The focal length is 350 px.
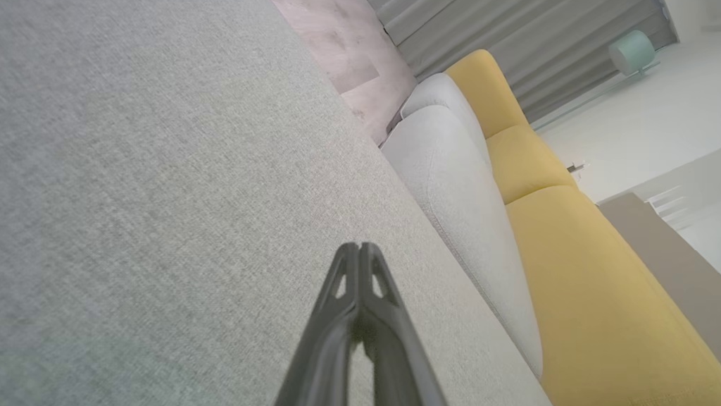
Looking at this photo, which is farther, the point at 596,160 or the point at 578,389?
the point at 596,160

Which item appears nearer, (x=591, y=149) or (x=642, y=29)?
(x=591, y=149)

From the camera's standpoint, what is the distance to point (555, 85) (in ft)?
10.879

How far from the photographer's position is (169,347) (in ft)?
0.397

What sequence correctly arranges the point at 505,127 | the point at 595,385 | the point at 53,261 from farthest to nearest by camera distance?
the point at 505,127 → the point at 595,385 → the point at 53,261

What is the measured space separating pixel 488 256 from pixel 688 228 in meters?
1.600

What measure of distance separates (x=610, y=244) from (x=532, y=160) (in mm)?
914

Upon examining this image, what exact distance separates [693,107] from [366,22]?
2.227 meters

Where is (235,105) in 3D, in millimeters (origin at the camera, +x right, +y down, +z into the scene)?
(-78, -60, 217)

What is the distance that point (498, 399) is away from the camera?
0.315 meters

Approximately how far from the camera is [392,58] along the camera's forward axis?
2.981 metres

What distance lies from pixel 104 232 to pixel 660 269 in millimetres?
1618

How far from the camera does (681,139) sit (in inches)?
72.12

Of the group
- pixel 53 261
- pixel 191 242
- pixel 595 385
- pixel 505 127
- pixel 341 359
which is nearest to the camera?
pixel 341 359

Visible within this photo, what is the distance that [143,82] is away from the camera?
169mm

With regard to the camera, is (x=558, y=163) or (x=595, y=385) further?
(x=558, y=163)

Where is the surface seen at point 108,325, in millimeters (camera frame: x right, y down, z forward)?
(-85, 41, 110)

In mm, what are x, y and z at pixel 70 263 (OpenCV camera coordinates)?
(-96, 20, 109)

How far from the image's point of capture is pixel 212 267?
14.9 centimetres

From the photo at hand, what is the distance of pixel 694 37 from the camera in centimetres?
290.9

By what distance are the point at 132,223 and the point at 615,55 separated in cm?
353.5

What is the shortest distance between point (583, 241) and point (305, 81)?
3.861ft

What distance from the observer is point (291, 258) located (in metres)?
0.189
